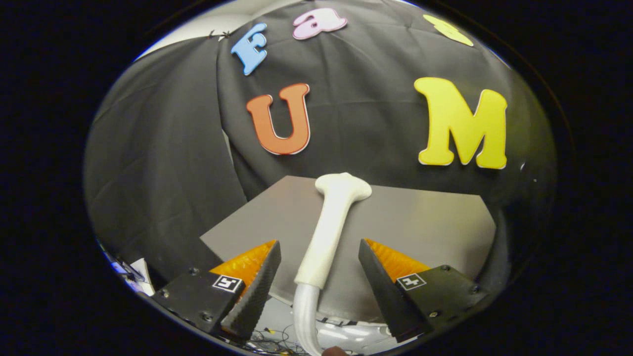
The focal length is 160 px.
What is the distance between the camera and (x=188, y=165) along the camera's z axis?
1.492 ft

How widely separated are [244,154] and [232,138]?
10.4 cm

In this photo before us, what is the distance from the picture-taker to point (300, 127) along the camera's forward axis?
48.8 centimetres

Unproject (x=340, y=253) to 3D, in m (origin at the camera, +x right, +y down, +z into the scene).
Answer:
(0.024, 0.102, 0.175)

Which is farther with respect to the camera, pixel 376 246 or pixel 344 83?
pixel 344 83

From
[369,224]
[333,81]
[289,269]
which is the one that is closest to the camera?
[289,269]

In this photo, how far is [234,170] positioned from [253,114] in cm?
31.0

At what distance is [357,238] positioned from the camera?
196mm

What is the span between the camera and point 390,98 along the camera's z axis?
14.06 inches

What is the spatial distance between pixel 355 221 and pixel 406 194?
121 mm

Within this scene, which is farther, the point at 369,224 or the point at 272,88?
the point at 272,88

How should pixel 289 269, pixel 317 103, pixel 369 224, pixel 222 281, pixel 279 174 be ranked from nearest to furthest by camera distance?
1. pixel 222 281
2. pixel 289 269
3. pixel 369 224
4. pixel 317 103
5. pixel 279 174

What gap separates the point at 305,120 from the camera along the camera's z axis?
1.553 feet

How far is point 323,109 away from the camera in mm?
443

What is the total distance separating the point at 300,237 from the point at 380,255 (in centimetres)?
12.6

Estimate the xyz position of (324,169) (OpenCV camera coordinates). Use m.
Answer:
(0.011, -0.044, 0.549)

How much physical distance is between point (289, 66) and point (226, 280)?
0.573m

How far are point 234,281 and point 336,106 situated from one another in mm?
496

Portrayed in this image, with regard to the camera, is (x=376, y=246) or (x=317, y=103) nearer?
(x=376, y=246)

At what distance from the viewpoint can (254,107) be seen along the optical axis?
1.628 feet

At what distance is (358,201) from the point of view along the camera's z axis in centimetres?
26.8

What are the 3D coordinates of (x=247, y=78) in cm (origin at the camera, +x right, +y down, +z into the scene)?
(-28.3, -45.2, 43.4)

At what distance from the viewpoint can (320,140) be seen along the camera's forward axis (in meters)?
0.501
